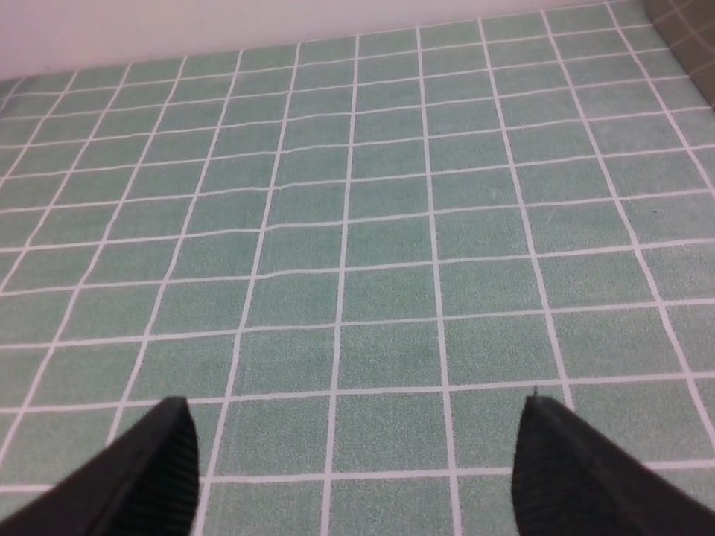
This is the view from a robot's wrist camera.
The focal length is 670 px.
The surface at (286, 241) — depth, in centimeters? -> approximately 37.2 cm
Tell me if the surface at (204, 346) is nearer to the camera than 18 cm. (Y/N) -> N
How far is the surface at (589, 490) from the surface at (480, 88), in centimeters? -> approximately 41.1 cm
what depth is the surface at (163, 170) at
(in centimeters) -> approximately 44.2 cm
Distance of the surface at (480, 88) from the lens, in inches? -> approximately 18.3 in
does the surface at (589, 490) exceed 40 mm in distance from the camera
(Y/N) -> Y
